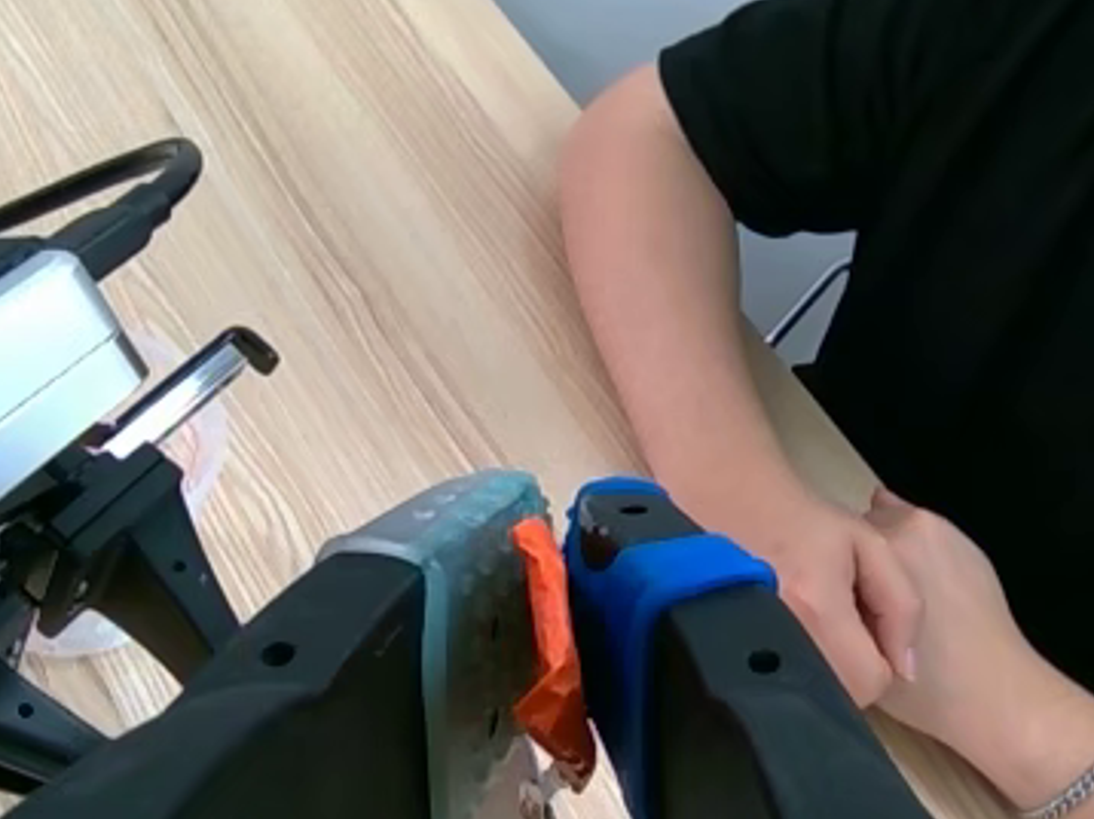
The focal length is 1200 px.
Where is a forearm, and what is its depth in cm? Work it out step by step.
Location: (649, 227)
Opposite edges: (583, 314), (736, 270)
Apparent span = sqrt((736 - 583)**2 + (314 - 270)**2) = 159 px
Real span ~ 8.0 cm
Depth = focal length * real span / apparent span = 1200 * 8.0 / 159 = 60.4 cm
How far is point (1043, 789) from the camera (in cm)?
50.5
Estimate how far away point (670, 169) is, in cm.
61.5
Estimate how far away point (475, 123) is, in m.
0.700
